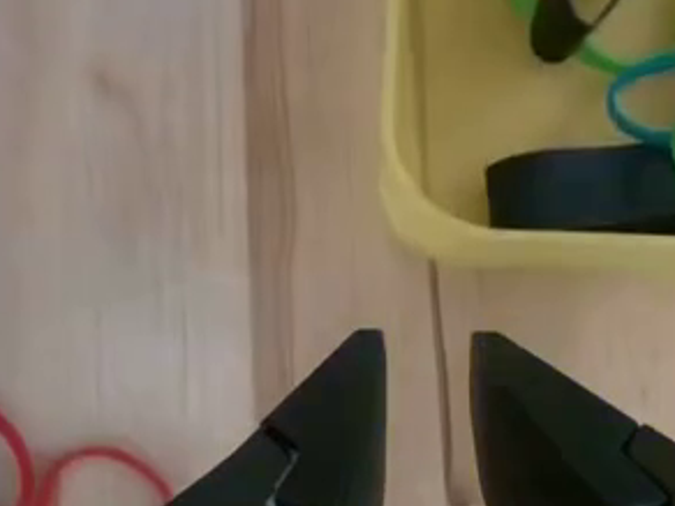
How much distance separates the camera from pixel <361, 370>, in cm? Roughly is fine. 9 cm
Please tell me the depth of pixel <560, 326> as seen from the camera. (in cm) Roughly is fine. 18 cm
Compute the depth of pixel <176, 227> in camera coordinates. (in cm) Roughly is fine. 18 cm
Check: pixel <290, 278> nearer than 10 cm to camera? nope
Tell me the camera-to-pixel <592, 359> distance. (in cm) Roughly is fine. 18 cm
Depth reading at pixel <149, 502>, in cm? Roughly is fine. 17 cm
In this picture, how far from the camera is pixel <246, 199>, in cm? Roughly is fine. 19 cm
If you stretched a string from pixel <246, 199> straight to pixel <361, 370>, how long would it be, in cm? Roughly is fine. 10 cm
